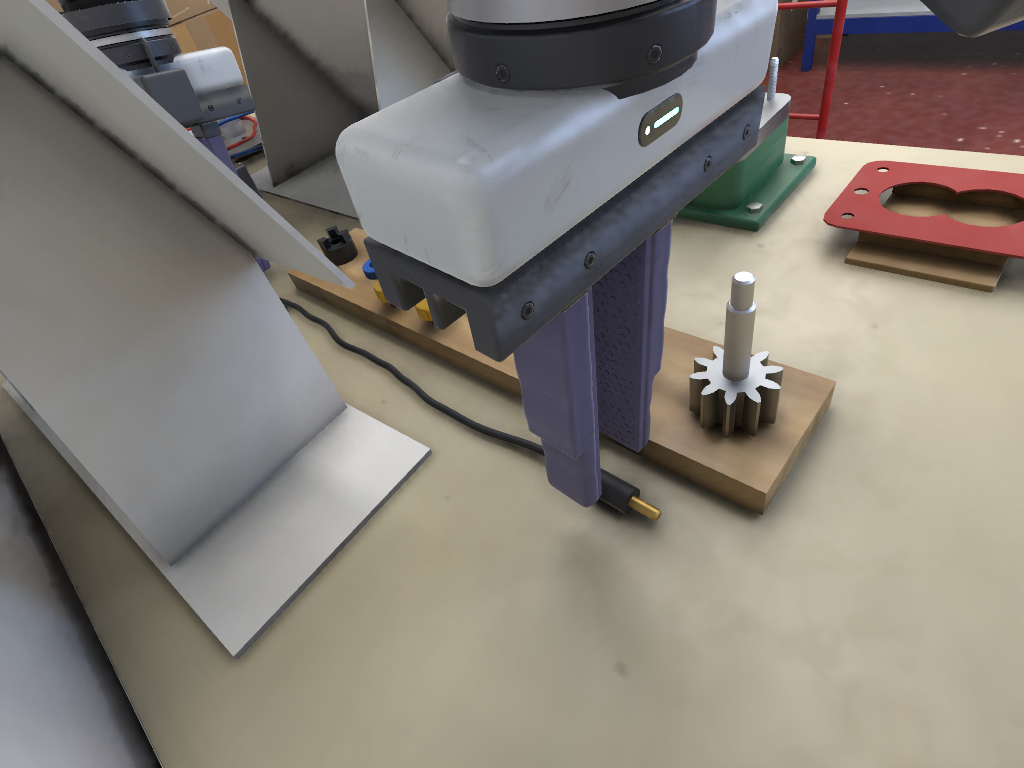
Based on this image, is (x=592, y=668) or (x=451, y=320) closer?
(x=451, y=320)

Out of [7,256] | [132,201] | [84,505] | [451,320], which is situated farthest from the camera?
[84,505]

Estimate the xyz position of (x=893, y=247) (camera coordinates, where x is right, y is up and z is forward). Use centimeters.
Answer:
(25.0, 9.0, 36.4)

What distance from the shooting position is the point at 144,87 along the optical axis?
39.6 centimetres

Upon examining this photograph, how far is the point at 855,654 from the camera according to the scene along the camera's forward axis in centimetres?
21.2

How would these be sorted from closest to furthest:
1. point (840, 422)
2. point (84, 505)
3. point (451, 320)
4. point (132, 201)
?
1. point (451, 320)
2. point (132, 201)
3. point (840, 422)
4. point (84, 505)

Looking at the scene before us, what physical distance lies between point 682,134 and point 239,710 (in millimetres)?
289

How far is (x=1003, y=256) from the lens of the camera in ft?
1.072

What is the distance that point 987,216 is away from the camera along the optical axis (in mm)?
366

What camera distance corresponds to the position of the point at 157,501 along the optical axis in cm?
29.1

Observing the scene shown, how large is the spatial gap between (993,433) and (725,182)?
0.241 metres

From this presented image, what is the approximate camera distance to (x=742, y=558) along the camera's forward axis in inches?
9.73

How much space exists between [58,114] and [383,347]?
23.1 centimetres

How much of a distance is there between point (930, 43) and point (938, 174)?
319.2cm

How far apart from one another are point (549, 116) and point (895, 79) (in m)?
3.171

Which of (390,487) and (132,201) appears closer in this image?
(132,201)

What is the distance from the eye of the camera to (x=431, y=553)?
0.283 metres

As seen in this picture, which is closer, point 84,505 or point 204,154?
point 204,154

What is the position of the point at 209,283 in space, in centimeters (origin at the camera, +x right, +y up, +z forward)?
(-15.2, 5.0, 27.8)

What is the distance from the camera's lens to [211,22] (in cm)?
108.9

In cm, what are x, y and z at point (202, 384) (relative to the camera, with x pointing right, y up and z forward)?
(-16.2, 0.0, 29.1)

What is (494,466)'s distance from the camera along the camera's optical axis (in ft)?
1.031
